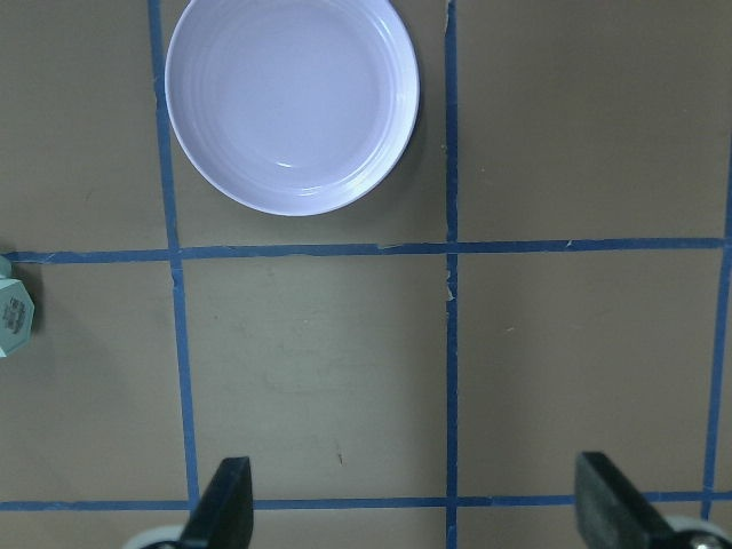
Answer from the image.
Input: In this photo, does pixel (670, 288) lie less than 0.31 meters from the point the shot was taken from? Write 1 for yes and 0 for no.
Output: 0
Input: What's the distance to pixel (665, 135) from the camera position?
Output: Around 0.450 meters.
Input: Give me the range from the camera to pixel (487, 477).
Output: Around 0.499 meters.
